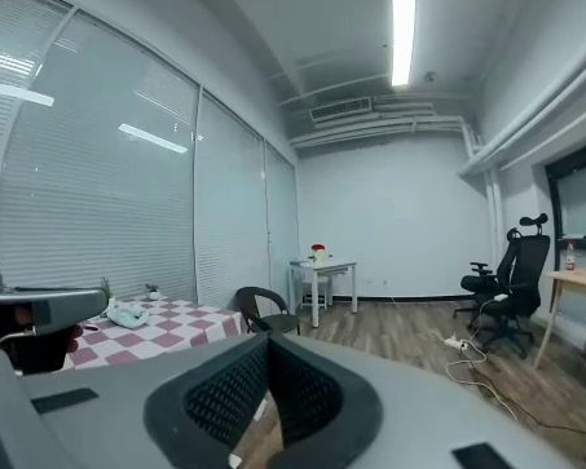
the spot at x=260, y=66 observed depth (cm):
209.4
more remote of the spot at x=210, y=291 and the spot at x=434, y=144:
spot at x=434, y=144
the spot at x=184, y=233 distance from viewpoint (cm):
112.6
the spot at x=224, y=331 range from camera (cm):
56.5
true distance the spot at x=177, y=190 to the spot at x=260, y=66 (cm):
220.5
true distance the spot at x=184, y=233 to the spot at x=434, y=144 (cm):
372.0
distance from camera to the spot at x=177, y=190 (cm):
108.7
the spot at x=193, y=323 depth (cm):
53.4
